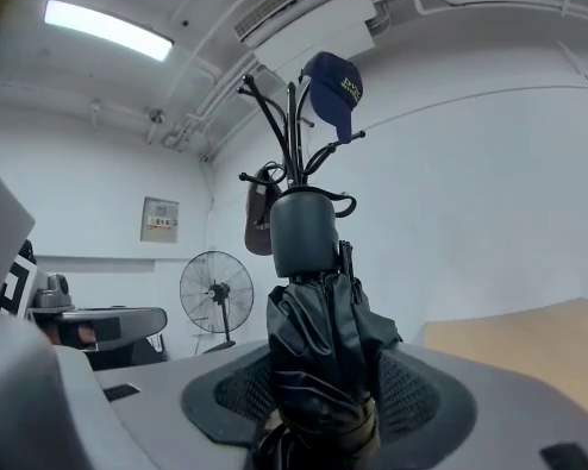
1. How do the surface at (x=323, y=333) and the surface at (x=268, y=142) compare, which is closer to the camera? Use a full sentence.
Of the surface at (x=323, y=333) and the surface at (x=268, y=142), nearest the camera position is the surface at (x=323, y=333).
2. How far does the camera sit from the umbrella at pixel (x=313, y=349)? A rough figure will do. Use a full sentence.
The picture puts the umbrella at pixel (x=313, y=349) at a depth of 0.08 m.
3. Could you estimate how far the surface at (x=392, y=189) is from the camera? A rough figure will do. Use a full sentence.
In this image, the depth of the surface at (x=392, y=189) is roughly 1.09 m.
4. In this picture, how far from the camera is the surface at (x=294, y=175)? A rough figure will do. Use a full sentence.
From where the picture was taken, the surface at (x=294, y=175) is about 0.45 m away.
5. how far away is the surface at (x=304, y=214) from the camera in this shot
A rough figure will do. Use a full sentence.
The distance between the lens and the surface at (x=304, y=214) is 0.10 m.
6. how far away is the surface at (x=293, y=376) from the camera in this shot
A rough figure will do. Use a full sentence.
The surface at (x=293, y=376) lies at roughly 0.08 m from the camera.
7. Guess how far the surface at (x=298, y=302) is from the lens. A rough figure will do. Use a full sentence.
Measured from the camera, the surface at (x=298, y=302) is 0.08 m away.
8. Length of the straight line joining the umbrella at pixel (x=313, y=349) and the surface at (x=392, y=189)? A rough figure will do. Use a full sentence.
The distance of the umbrella at pixel (x=313, y=349) from the surface at (x=392, y=189) is about 1.26 m.
